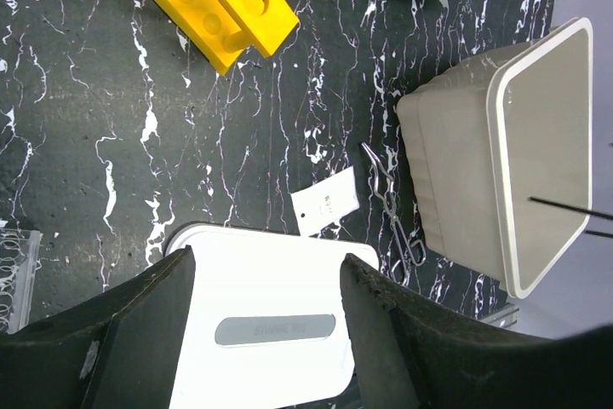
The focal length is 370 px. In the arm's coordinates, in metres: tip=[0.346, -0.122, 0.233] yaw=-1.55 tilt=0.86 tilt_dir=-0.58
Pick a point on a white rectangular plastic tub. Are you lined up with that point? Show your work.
White rectangular plastic tub: pixel (495, 121)
Going straight down, the gripper lands at: (134, 186)
Offset right in the image ≈ 0.305 m
Offset up in the image ≈ 0.058 m
Image right, in the arm's axes = (cos(yaw), sin(yaw)) = (cos(-1.55), sin(-1.55)) = (0.021, -1.000)
Image up, in the arm's axes = (-sin(yaw), cos(yaw)) = (1.000, 0.021)
Move = offset right × image right + offset up × image up = 0.305 × (0.021, -1.000) + 0.058 × (1.000, 0.021) = (0.064, -0.304) m
Goal = tip + move = (0.346, -0.122) + (0.064, -0.304) = (0.410, -0.426) m
Distance to move = √(0.064² + (-0.304)²) = 0.311 m
Lined up (within 0.02 m)? 0.311 ≥ 0.02, so no
